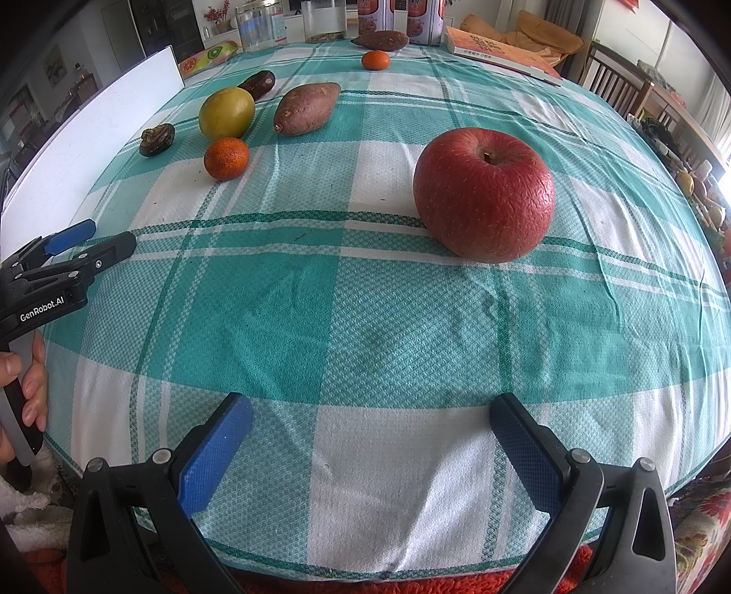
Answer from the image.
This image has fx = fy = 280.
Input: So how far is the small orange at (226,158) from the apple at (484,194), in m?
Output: 0.15 m
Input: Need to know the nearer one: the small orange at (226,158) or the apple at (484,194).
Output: The apple
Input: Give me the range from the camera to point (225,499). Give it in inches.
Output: 4 in
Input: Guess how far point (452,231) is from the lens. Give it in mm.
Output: 111 mm
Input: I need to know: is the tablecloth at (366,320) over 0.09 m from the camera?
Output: Yes
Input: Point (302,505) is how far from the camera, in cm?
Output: 9 cm
